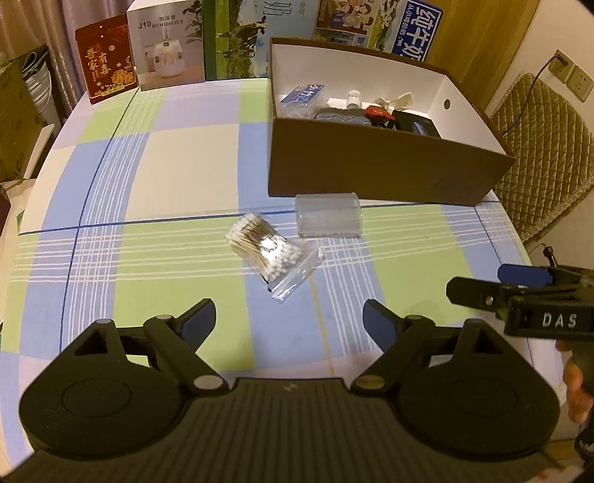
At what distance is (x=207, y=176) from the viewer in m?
0.35

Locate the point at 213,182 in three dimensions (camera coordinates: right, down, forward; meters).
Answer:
(-0.098, -0.068, 0.343)

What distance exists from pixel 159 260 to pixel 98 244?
0.298 ft

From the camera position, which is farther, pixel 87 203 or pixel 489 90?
pixel 489 90

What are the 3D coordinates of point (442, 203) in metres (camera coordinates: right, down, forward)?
(0.233, -0.049, 0.374)

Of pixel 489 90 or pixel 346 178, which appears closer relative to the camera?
pixel 346 178

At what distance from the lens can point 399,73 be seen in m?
0.42

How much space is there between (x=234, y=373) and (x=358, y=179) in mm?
251

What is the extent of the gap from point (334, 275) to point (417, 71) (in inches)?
16.20

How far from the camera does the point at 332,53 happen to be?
1.268ft

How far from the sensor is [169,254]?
0.29 meters

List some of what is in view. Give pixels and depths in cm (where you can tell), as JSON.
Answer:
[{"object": "worktop", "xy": [185, 156], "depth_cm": 36.1}, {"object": "quilted chair", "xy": [546, 148]}, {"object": "small white bottle", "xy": [354, 99], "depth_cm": 44.0}, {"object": "white carton", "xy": [167, 44], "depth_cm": 37.1}, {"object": "red tin", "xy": [108, 60], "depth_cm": 35.6}, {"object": "blue-labelled clear packet", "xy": [303, 97]}]

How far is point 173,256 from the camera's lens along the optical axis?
0.29 meters

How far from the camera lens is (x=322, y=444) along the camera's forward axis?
0.04m

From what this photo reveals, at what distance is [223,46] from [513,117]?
868 millimetres

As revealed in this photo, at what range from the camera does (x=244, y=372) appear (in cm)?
23.3

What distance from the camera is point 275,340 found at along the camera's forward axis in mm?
253

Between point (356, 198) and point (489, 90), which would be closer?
point (356, 198)
